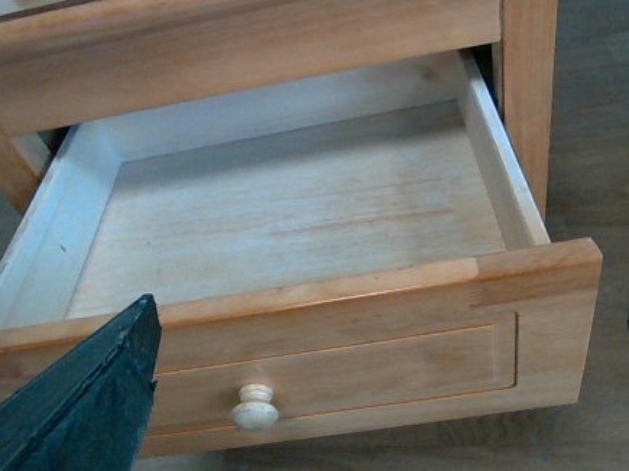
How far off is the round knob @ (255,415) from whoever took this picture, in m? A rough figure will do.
0.30

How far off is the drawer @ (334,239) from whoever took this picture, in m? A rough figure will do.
0.44

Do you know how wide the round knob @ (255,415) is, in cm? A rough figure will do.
2

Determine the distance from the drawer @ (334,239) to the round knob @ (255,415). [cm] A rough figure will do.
16

